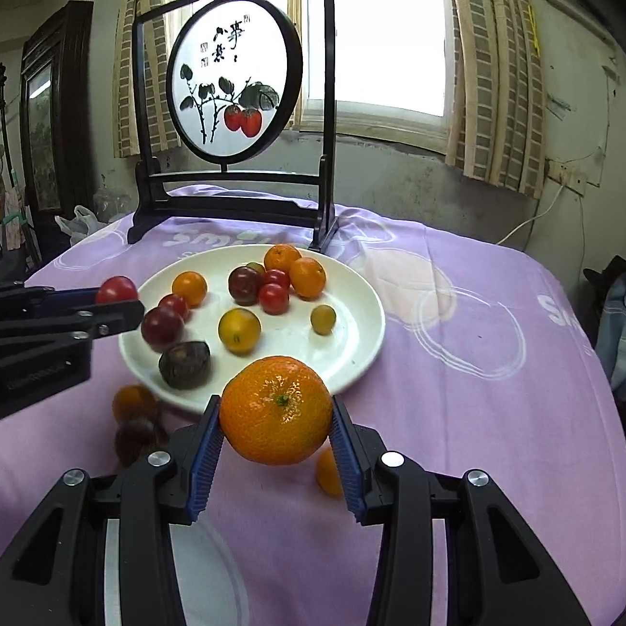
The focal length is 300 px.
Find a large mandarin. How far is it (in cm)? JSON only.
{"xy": [276, 410], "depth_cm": 9.9}
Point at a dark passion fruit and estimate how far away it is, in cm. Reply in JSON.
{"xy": [185, 365], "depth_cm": 22.5}
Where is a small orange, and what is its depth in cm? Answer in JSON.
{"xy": [134, 402], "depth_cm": 19.6}
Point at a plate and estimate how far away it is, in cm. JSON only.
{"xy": [353, 347], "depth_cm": 26.3}
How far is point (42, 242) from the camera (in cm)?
137.5
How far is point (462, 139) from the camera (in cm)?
60.2
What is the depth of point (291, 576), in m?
0.13
